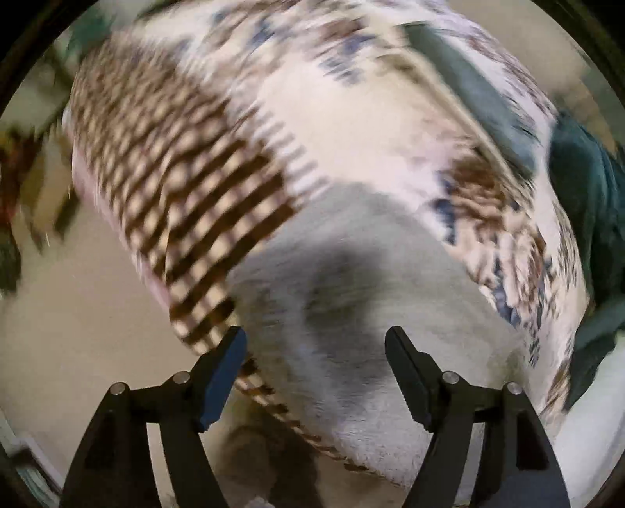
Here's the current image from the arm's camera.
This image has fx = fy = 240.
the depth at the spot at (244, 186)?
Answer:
0.219 m.
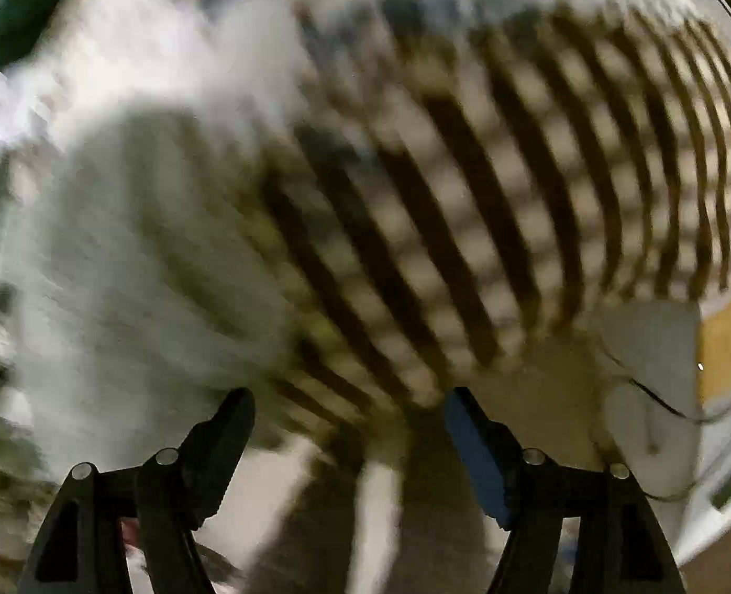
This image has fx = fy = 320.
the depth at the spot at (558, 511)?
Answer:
0.048 m.
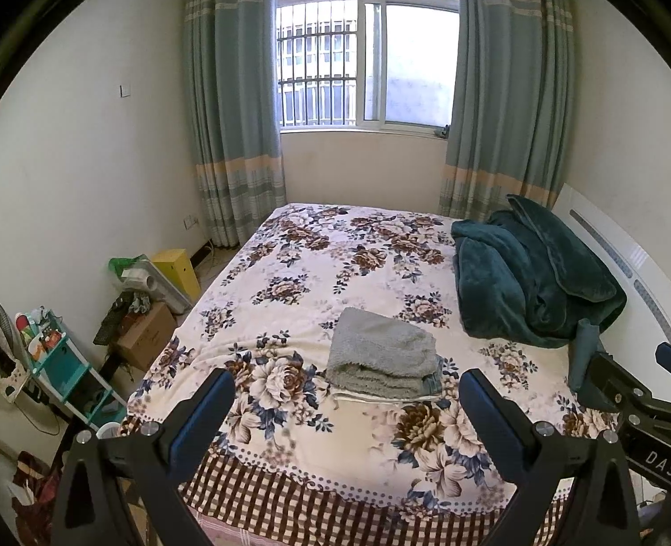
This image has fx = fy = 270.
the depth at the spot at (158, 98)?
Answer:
1.292 m.
